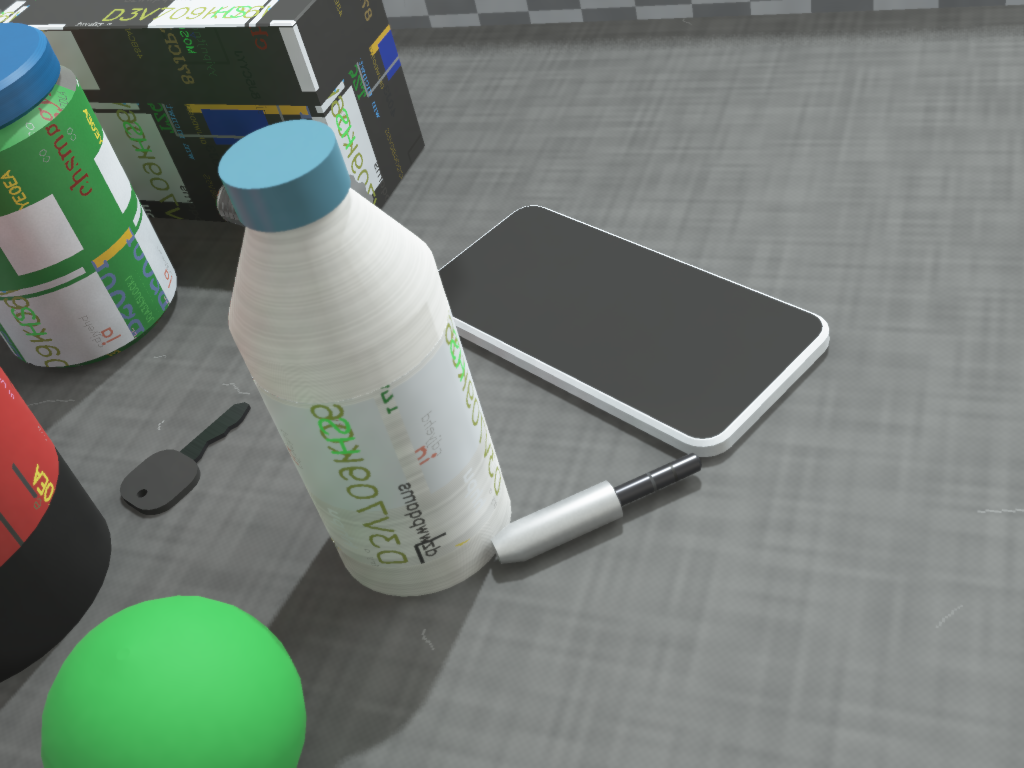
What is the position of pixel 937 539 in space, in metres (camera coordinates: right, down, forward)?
(0.124, 0.045, 0.340)

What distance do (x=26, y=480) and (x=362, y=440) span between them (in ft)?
0.386

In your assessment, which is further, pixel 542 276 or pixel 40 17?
pixel 40 17

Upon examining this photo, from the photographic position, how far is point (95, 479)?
1.425 ft

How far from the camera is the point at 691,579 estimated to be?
347 millimetres

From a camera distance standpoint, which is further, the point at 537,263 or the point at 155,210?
the point at 155,210

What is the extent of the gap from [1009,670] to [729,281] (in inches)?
6.86

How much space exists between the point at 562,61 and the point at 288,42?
17.8 cm

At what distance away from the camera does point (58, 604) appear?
376mm

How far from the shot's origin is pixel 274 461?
421 mm

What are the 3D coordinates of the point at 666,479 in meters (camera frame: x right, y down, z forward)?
(0.049, 0.030, 0.367)

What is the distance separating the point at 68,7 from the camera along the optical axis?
50.8 centimetres

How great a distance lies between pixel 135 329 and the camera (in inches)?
18.96

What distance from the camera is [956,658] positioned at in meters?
0.312

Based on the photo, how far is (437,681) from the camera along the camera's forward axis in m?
0.340

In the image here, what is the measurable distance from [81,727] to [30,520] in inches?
4.04

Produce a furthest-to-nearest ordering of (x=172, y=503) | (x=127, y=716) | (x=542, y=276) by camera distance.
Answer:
(x=542, y=276), (x=172, y=503), (x=127, y=716)
